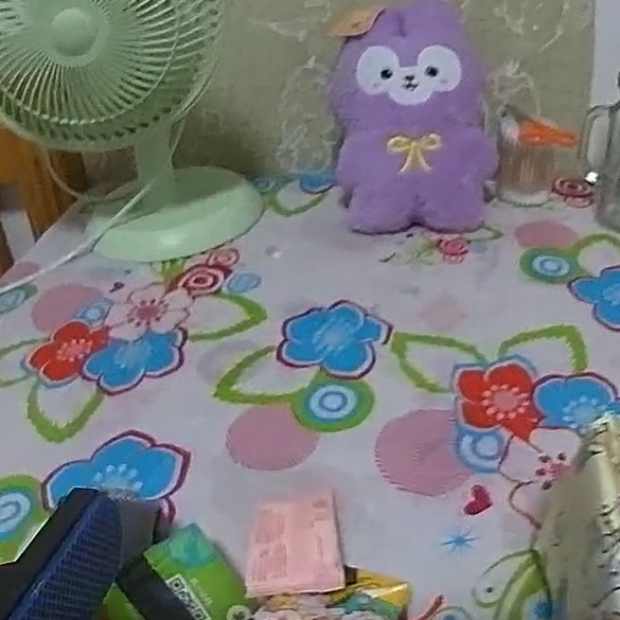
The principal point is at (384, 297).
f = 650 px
Input: Hey, could you tell me where the purple plush toy sits relative to the gripper camera? Give me x, y, z in centimeters, with the axes defined as x right, y forward, z up.
Output: (2.2, 54.1, 19.5)
